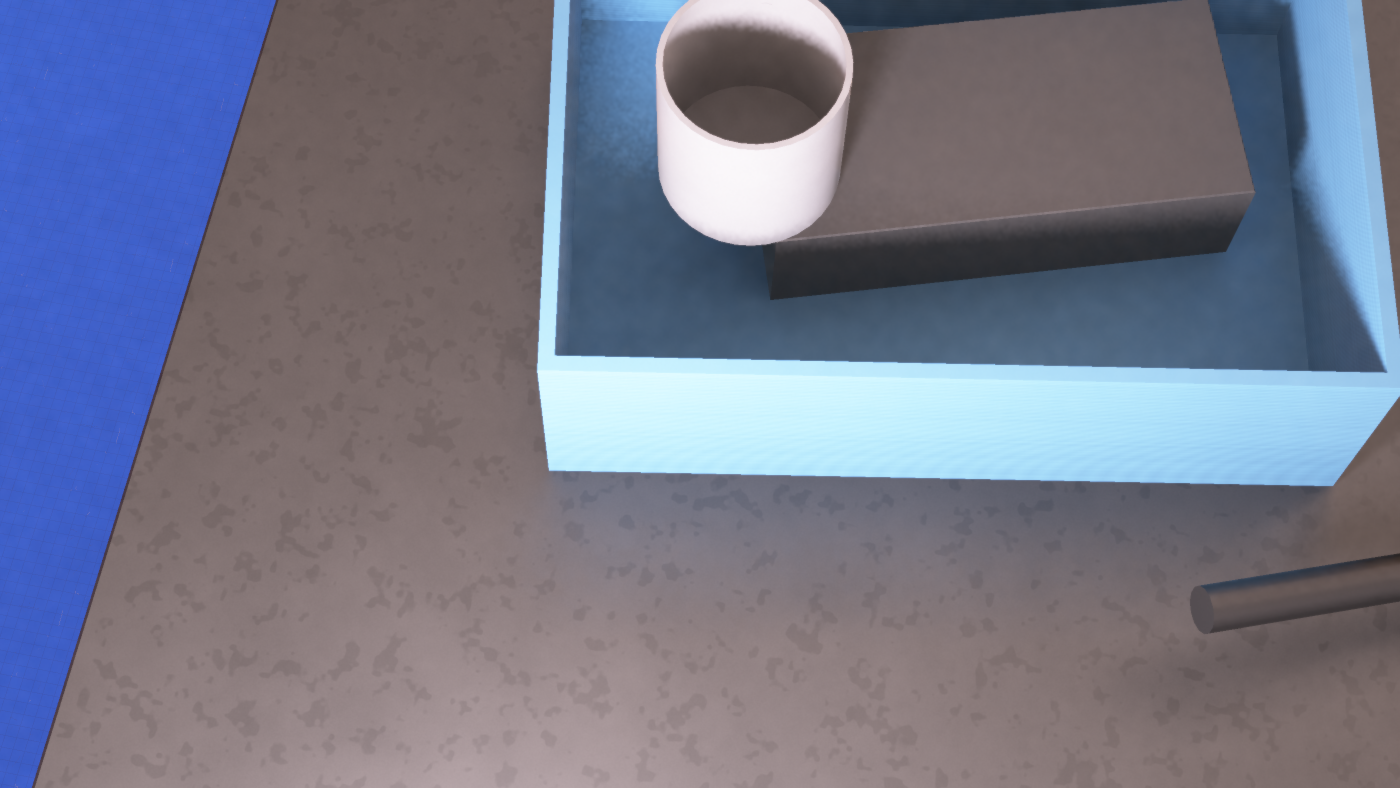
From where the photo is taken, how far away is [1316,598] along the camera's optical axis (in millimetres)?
1045

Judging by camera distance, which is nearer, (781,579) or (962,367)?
(962,367)

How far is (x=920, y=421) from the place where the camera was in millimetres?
1069

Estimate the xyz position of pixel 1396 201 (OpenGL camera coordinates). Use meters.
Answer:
(0.356, 0.098, -1.198)

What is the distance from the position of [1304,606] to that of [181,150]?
1.47 meters

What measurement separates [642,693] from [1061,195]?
0.31 m

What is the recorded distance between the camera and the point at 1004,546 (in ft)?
3.68

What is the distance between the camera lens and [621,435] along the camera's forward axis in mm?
1090

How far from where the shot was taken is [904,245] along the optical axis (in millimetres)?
1128

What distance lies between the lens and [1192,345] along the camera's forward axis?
1.16 m

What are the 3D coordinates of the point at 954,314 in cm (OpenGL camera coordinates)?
(12.7, 4.0, -116.6)

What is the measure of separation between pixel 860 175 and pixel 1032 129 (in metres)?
0.09

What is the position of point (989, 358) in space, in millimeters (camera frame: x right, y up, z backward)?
(143, 18, -1156)

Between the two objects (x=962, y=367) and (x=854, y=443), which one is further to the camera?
(x=854, y=443)

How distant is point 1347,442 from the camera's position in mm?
1084

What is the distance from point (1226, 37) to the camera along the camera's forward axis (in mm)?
1232

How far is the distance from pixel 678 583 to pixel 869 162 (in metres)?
0.22

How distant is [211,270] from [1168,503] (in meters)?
0.49

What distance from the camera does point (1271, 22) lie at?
122.2cm

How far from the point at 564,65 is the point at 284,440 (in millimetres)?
229

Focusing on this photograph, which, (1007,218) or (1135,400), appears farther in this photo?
(1007,218)
